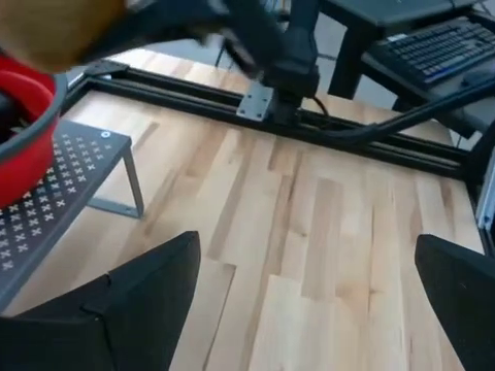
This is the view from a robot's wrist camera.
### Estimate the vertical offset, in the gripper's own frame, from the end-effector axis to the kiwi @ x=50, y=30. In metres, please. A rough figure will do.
0.07 up

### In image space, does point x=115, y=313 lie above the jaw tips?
no

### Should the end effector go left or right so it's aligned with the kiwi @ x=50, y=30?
left

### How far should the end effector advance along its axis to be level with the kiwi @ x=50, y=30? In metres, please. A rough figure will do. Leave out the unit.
0.09

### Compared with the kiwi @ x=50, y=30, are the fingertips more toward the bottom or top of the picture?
bottom

